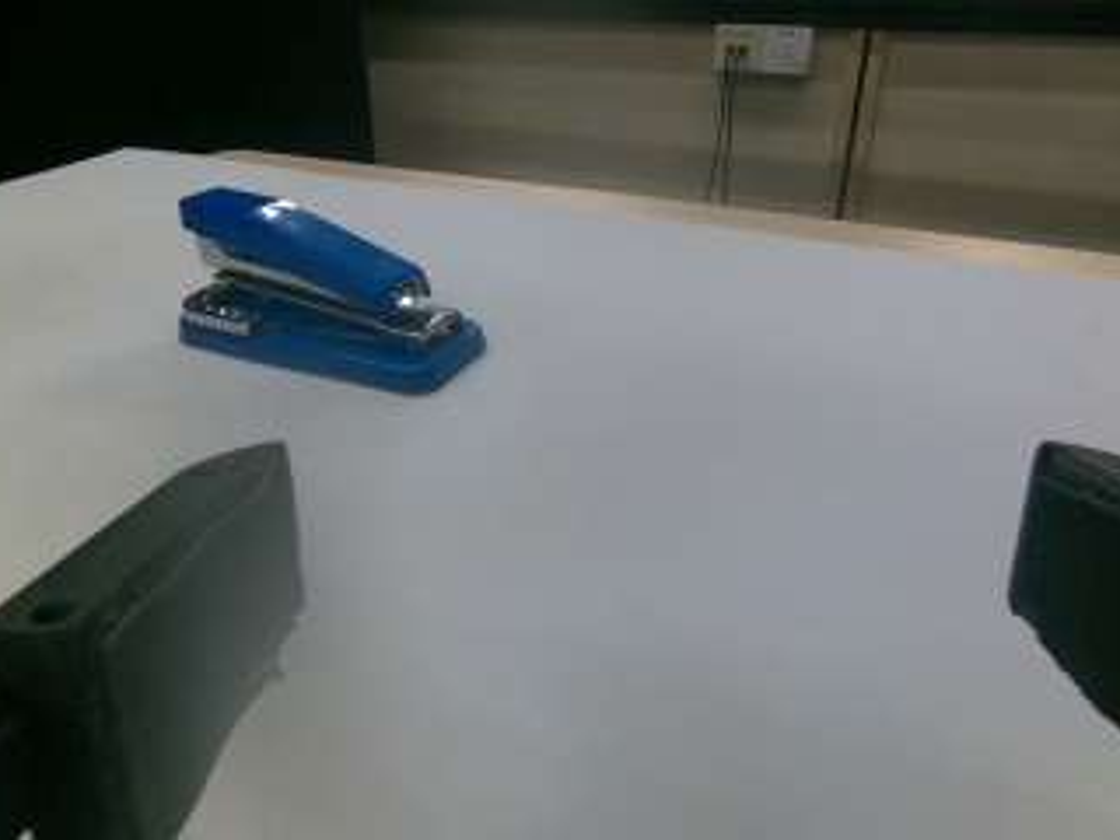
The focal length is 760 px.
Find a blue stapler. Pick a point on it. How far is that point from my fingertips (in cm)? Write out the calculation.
Where the fingertips would meet: at (643, 463), depth ≈ 11.2 cm
Blue stapler: at (313, 306), depth ≈ 30.4 cm
Ahead = object depth − fingertip depth = 30.4 − 11.2 = 19.2 cm
Right of the fingertips ≈ -11.7 cm
Down from the fingertips ≈ -5.2 cm
Straight-line distance = √(ahead² + right² + down²) = √(19.2² + (-11.7)² + (-5.2)²) = 23.1 cm
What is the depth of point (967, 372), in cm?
29.1
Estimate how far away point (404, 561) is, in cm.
21.3
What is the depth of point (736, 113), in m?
1.444
